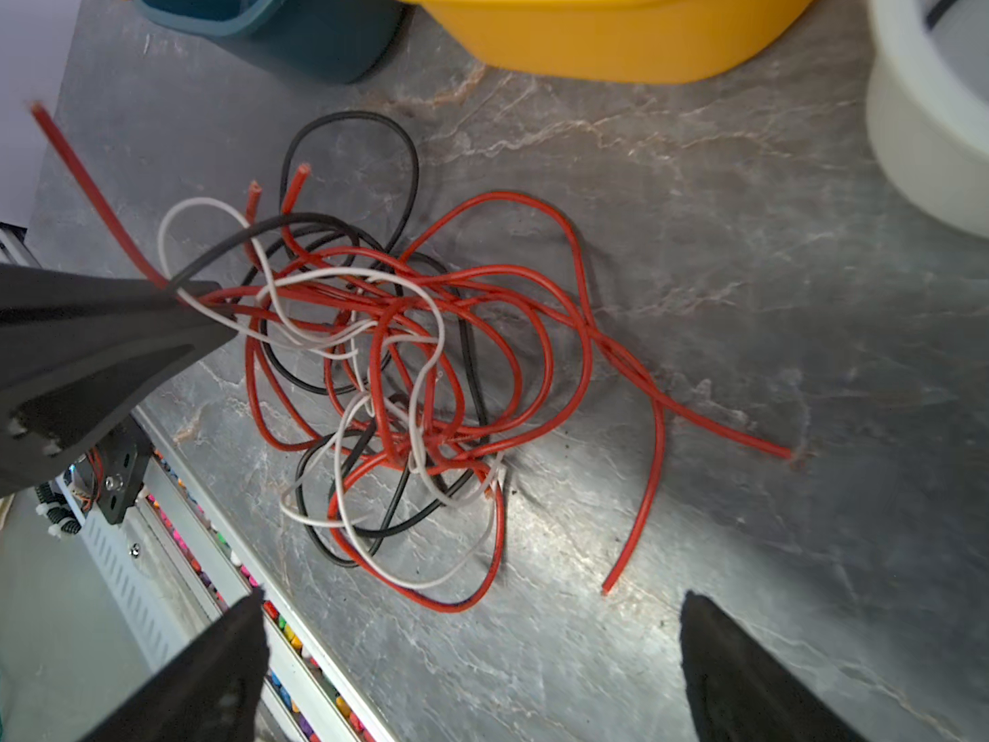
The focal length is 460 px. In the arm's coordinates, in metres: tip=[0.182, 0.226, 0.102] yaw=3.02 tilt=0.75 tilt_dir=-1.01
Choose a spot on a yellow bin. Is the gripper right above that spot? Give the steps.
Yellow bin: pixel (593, 24)
Going straight down, the gripper lands at: (589, 520)
Error right in the image ≈ 0.020 m
Error up in the image ≈ 0.144 m
Image right, in the arm's axes = (cos(yaw), sin(yaw)) = (cos(3.02), sin(3.02)) = (-0.993, 0.121)
Image up, in the arm's axes = (-sin(yaw), cos(yaw)) = (-0.121, -0.993)
Move = error right * image right + error up * image up = 0.020 * (-0.993, 0.121) + 0.144 * (-0.121, -0.993) = (-0.037, -0.141) m
Goal = tip + move = (0.182, 0.226) + (-0.037, -0.141) = (0.145, 0.085) m
Distance to move = sqrt((-0.037)^2 + (-0.141)^2) = 0.146 m
Lined up (within 0.02 m)? 0.146 >= 0.02, so no
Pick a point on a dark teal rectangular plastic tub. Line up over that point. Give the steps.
Dark teal rectangular plastic tub: pixel (313, 22)
Going straight down, the gripper lands at: (589, 520)
Error right in the image ≈ -0.102 m
Error up in the image ≈ 0.198 m
Image right, in the arm's axes = (cos(yaw), sin(yaw)) = (cos(3.02), sin(3.02)) = (-0.993, 0.121)
Image up, in the arm's axes = (-sin(yaw), cos(yaw)) = (-0.121, -0.993)
Move = error right * image right + error up * image up = -0.102 * (-0.993, 0.121) + 0.198 * (-0.121, -0.993) = (0.077, -0.209) m
Goal = tip + move = (0.182, 0.226) + (0.077, -0.209) = (0.259, 0.017) m
Distance to move = sqrt(0.077^2 + (-0.209)^2) = 0.223 m
Lined up before moving (within 0.02 m)? 0.223 >= 0.02, so no
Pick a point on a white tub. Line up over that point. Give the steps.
White tub: pixel (955, 131)
Going straight down, the gripper lands at: (589, 520)
Error right in the image ≈ 0.086 m
Error up in the image ≈ 0.086 m
Image right, in the arm's axes = (cos(yaw), sin(yaw)) = (cos(3.02), sin(3.02)) = (-0.993, 0.121)
Image up, in the arm's axes = (-sin(yaw), cos(yaw)) = (-0.121, -0.993)
Move = error right * image right + error up * image up = 0.086 * (-0.993, 0.121) + 0.086 * (-0.121, -0.993) = (-0.096, -0.075) m
Goal = tip + move = (0.182, 0.226) + (-0.096, -0.075) = (0.086, 0.151) m
Distance to move = sqrt((-0.096)^2 + (-0.075)^2) = 0.122 m
Lined up before moving (within 0.02 m)? 0.122 >= 0.02, so no
